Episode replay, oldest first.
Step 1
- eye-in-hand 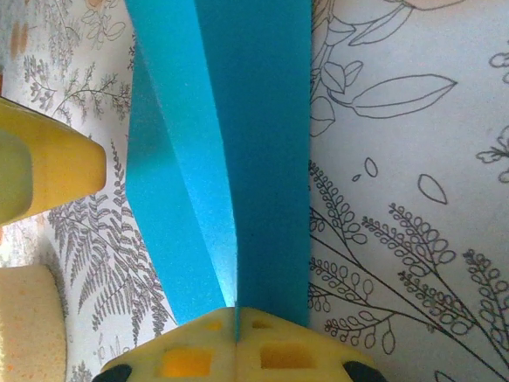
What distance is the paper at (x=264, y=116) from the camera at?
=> 8.3 cm
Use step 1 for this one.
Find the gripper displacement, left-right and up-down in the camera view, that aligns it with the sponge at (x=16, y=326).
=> 12.6 cm left, then 8.0 cm down
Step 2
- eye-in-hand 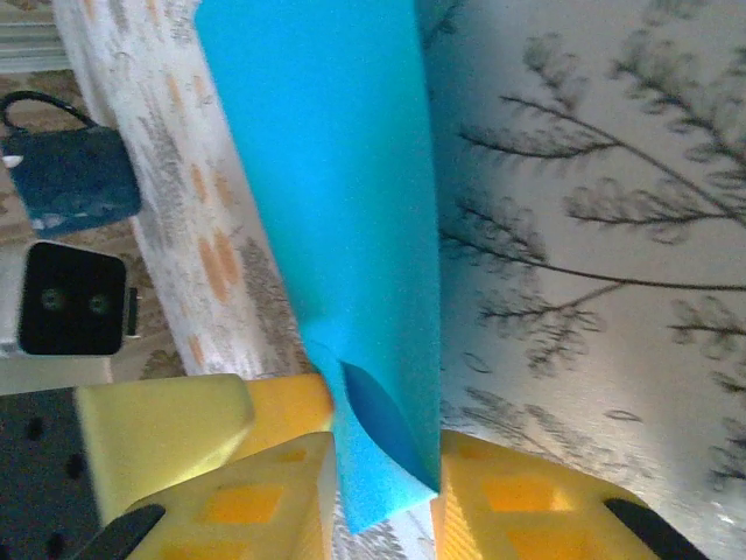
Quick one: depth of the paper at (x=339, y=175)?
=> 9.7 cm
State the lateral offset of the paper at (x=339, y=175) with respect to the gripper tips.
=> 0.9 cm left
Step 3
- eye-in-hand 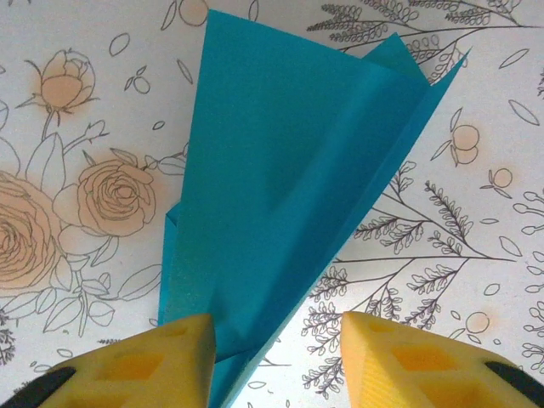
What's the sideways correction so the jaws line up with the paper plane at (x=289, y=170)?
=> 0.4 cm right
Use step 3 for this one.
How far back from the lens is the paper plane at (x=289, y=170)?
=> 10.6 cm
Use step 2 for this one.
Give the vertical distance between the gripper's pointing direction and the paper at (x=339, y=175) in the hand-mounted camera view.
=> 5.1 cm up
